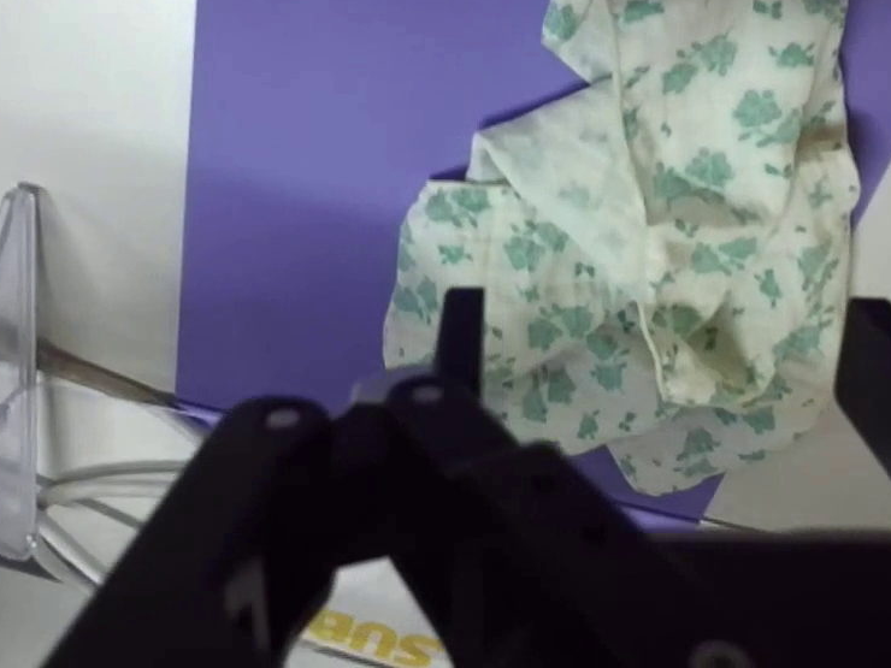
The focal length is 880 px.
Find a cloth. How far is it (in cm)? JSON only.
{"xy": [719, 152], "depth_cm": 31.3}
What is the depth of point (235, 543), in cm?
9.1
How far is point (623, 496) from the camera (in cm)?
42.3
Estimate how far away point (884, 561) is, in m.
0.093
